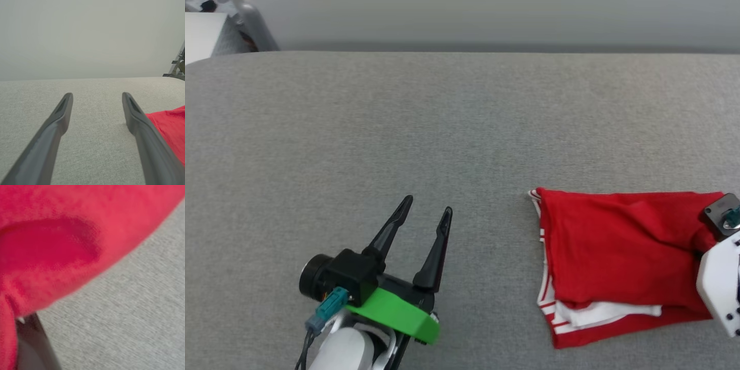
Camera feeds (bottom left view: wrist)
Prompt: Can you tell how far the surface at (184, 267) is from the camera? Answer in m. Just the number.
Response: 0.21

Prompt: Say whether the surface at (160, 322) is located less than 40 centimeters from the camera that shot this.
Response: yes

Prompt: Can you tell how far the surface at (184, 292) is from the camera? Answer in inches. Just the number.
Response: 8

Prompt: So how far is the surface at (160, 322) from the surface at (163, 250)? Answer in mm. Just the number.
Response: 44

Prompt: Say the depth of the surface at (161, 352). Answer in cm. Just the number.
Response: 21

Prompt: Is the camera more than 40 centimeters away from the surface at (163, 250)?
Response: no

